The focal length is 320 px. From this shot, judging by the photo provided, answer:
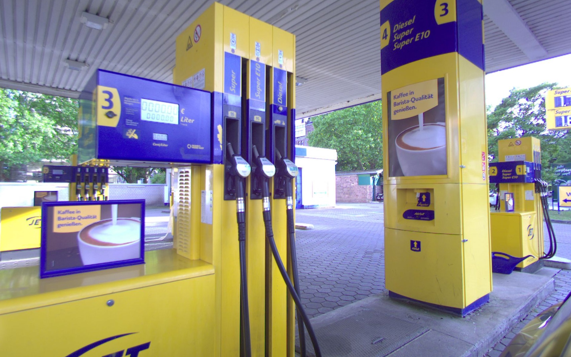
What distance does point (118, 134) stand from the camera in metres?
1.34

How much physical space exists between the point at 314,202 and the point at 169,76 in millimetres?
23203

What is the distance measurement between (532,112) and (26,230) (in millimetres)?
29742

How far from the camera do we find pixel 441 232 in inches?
456

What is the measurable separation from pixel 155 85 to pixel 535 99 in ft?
94.8

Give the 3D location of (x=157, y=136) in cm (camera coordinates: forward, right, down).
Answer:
(124, -51, -16)

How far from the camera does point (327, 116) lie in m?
40.5

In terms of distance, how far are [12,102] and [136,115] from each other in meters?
37.7

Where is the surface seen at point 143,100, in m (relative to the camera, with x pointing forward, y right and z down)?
(1.20, -0.55, -0.29)

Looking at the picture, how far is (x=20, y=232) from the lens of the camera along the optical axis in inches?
247

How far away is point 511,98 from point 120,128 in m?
28.2

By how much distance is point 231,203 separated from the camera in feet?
68.0

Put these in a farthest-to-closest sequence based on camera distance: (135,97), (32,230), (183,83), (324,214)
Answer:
1. (324,214)
2. (32,230)
3. (183,83)
4. (135,97)

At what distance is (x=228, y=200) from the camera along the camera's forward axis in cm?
2076

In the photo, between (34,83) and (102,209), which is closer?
(102,209)

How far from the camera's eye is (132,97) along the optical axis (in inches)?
54.7

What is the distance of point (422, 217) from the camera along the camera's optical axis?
1749 centimetres

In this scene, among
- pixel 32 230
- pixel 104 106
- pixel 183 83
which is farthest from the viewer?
pixel 32 230

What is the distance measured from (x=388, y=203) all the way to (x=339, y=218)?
1279cm

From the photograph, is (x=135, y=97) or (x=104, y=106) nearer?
(x=135, y=97)

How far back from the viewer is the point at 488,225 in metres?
5.52

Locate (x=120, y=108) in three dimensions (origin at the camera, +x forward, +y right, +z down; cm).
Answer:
(118, -62, -26)

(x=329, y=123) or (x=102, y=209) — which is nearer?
(x=102, y=209)
